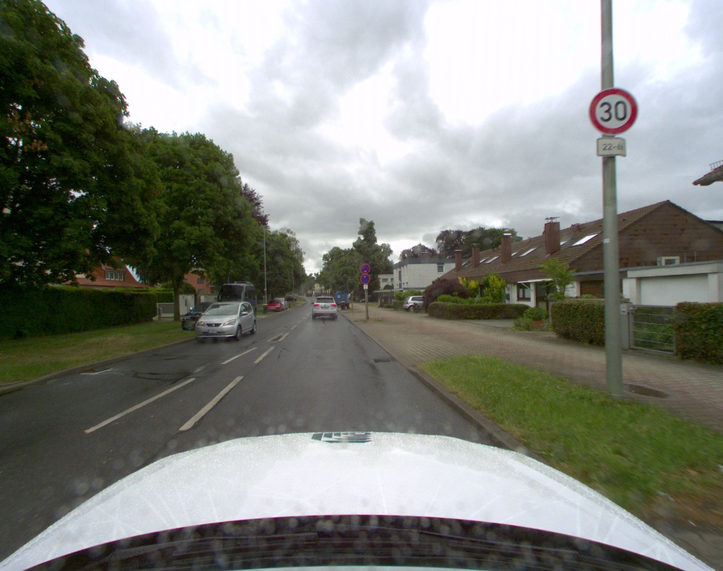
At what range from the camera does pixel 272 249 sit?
137 ft

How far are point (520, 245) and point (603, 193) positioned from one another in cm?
2966

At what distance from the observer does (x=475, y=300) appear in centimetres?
2574

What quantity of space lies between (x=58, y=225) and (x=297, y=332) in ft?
29.4

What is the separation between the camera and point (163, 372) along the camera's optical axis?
7.69 meters

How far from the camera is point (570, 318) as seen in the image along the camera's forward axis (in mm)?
10791

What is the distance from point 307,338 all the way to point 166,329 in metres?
8.27

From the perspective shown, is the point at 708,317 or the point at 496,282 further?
the point at 496,282

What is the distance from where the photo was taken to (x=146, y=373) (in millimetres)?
7489

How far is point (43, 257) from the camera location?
936 cm

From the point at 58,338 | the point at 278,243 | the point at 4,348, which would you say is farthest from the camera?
the point at 278,243

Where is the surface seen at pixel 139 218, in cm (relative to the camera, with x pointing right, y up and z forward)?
(-714, 211, 1117)

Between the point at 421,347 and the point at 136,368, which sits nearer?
the point at 136,368

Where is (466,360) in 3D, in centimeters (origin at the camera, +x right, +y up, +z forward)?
(206, -148, 730)

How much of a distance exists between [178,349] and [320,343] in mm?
4577

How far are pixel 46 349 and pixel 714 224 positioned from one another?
1226 inches

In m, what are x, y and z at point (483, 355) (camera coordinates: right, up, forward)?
(2.60, -1.49, 7.97)

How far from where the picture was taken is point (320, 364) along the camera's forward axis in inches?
317

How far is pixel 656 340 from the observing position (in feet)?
30.8

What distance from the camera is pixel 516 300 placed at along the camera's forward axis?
25974 mm

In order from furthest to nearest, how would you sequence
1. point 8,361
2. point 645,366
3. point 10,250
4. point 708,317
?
point 8,361 → point 10,250 → point 708,317 → point 645,366

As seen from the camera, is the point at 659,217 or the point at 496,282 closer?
the point at 659,217

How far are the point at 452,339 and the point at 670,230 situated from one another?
1741 centimetres
